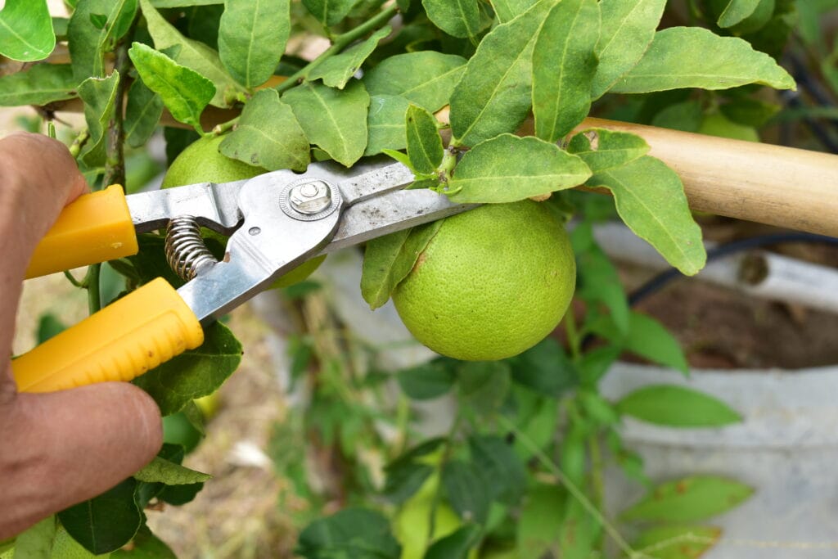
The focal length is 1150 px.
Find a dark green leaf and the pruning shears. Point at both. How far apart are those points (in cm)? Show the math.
Dark green leaf: at (698, 67), depth ≈ 37.9 cm
Pruning shears: at (209, 286), depth ≈ 38.6 cm
Gap in the image plane ≈ 17.7 cm
Depth gap = 38.6 - 37.9 = 0.7 cm
Distance = √(gap in the image plane² + depth gap²) = √(17.7² + 0.7²) = 17.7 cm
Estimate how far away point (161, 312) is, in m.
0.38
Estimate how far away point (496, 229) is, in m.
0.40
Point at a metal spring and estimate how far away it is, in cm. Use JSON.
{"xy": [186, 248], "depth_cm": 39.3}
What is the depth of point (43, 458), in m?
0.34
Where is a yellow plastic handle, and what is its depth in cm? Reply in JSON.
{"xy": [114, 342], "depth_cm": 37.1}
